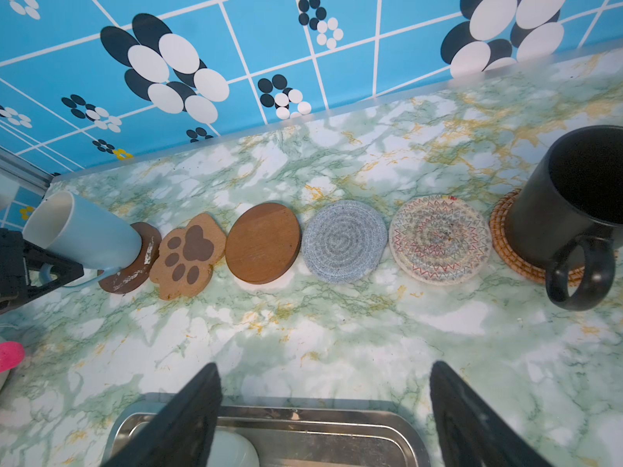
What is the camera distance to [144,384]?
33.8 cm

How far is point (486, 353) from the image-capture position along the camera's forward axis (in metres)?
0.245

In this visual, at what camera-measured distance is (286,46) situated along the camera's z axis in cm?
38.8

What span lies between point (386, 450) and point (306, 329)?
125mm

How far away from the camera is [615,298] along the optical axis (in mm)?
233

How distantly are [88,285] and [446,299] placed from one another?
51.7cm

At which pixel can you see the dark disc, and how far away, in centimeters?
(131, 267), 41.0 centimeters

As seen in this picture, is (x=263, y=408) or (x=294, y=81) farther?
(x=294, y=81)

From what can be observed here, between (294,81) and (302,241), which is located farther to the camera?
(294,81)

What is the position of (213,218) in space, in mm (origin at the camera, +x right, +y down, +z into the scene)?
(-153, -22, 416)

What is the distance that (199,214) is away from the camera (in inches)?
16.94

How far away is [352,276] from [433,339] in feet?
0.331

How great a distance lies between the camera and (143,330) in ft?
1.219

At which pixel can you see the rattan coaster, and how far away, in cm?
(499, 226), 28.2 cm

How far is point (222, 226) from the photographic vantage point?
1.327ft

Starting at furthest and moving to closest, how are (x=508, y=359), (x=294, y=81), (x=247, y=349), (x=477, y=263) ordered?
(x=294, y=81) → (x=247, y=349) → (x=477, y=263) → (x=508, y=359)

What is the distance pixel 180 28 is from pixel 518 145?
1.571ft

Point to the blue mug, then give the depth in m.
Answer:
(91, 238), 0.343 m

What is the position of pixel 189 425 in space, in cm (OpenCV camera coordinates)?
(-3.6, 5.3, 8.0)

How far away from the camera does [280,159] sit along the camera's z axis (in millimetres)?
425
